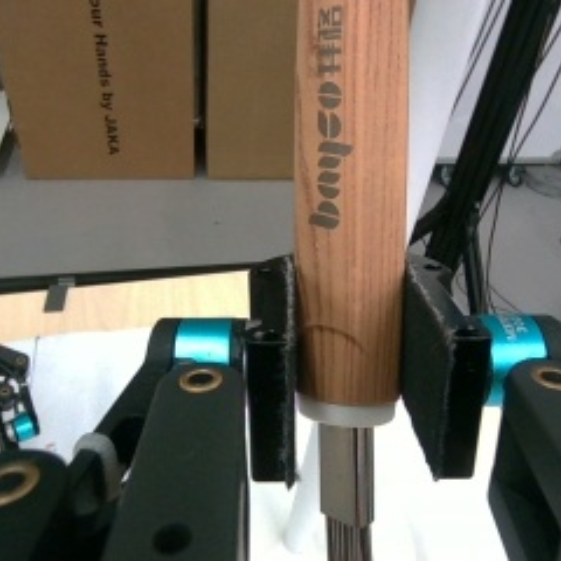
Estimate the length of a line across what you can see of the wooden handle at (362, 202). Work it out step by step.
Actual span ≈ 2.0 cm
Edge pixels: (298, 202), (405, 202)
Apparent span = 405 - 298 = 107 px
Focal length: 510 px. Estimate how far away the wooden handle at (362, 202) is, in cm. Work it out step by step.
Depth = focal length · actual span / apparent span = 510 · 2.0 / 107 = 9.5 cm
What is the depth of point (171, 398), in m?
0.065
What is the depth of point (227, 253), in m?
1.750
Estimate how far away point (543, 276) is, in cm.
182.6
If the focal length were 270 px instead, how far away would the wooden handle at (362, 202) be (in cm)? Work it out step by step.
Depth = focal length · actual span / apparent span = 270 · 2.0 / 107 = 5.0 cm
